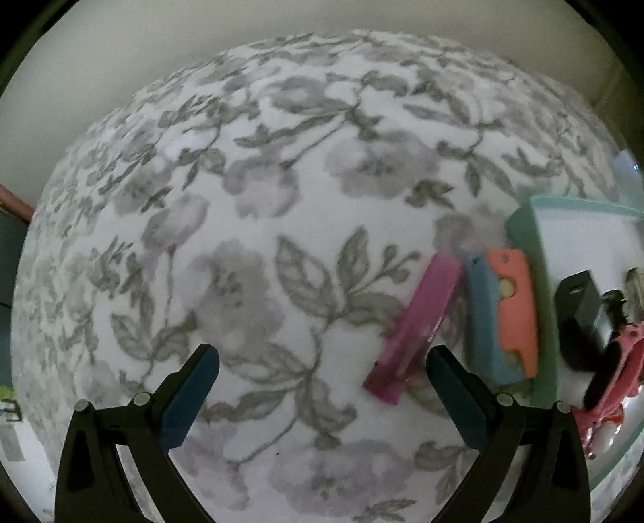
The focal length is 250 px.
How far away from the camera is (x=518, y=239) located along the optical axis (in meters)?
0.111

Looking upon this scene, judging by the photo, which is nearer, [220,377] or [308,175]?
[220,377]

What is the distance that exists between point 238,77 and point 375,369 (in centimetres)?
31.1

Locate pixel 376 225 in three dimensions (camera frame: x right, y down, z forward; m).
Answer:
(0.031, -0.028, 0.134)

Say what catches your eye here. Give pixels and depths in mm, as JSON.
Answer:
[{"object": "magenta bar", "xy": [419, 326], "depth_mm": 111}]

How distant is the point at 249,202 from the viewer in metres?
0.150

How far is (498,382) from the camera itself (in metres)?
0.086

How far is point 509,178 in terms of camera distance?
5.15 inches

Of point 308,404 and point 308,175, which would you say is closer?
point 308,404

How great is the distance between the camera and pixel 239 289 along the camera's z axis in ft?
0.444

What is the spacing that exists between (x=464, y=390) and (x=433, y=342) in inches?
1.73

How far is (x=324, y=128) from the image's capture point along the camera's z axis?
15.8cm

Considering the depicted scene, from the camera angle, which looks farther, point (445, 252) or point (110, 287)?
point (110, 287)

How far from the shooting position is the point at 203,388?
3.53 inches

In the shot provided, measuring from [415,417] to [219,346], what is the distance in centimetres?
11.3

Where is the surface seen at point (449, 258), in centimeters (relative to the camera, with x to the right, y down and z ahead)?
(6.7, -0.9, 11.7)

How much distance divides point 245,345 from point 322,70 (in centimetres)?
25.4

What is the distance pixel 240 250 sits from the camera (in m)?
0.141
